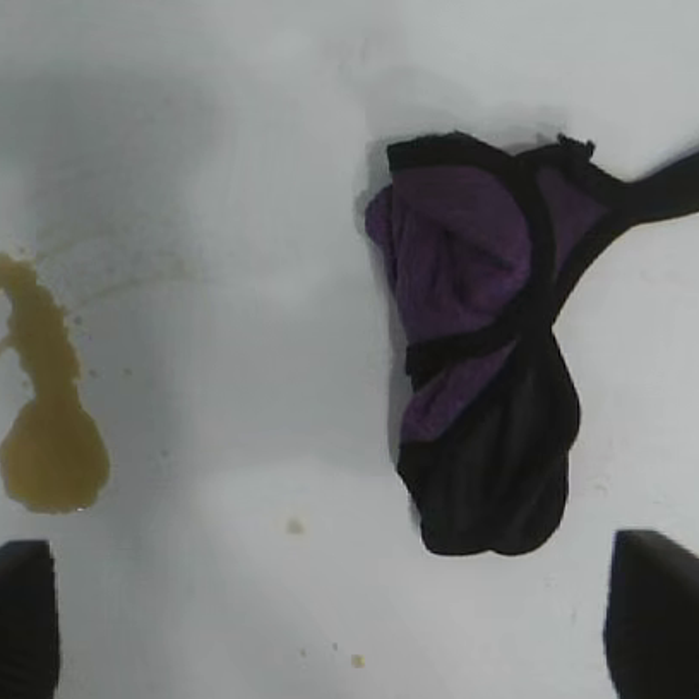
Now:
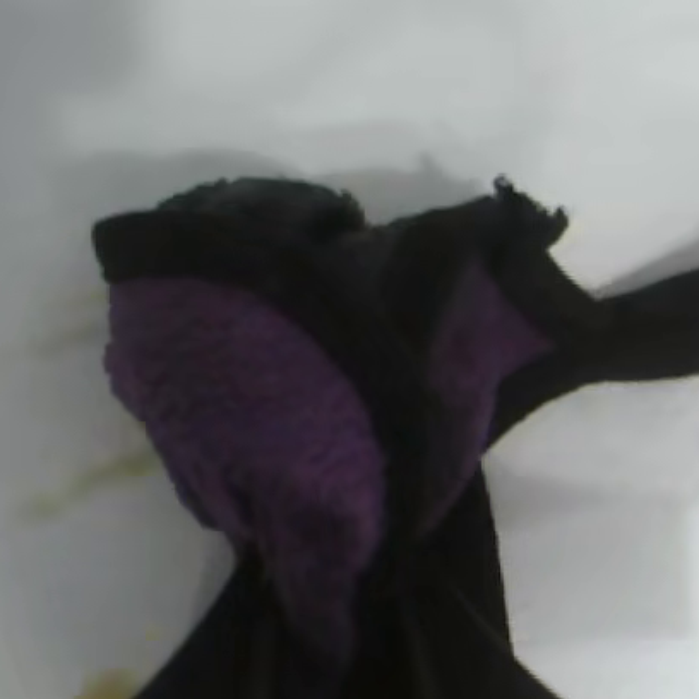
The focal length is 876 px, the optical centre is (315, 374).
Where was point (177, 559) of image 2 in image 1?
[21, 376]
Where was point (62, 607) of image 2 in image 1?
out of view
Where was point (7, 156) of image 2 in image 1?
out of view
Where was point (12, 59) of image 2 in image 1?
out of view
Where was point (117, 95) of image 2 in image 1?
out of view
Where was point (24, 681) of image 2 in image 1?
out of view
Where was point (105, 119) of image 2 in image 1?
out of view
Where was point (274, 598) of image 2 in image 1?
on the gripper
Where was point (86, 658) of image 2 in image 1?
out of view
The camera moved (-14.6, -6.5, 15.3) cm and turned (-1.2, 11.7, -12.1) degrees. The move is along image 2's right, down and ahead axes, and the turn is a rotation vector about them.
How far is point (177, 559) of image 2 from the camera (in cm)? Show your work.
In image 1: (21, 376)
Lens distortion: small
With the camera's turn undone = (21, 376) rotated by (1.2, -11.7, 12.1) degrees = (-186, 269)
Parallax in x = -186 - 177 = -363 px
Pixels from centre = -186 - 315 = -501 px
Depth = (focal length * move right - pixels from centre * move ahead) / parallax = (876 * (-14.6) - (-501) * 15.3) / (-363) = (-12789.6 - (-7665.3)) / (-363) = -5124.3 / (-363) = 14.1 cm
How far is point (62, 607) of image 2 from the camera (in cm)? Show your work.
In image 1: out of view, so can't triangulate
Estimated depth ~ 14.3 cm
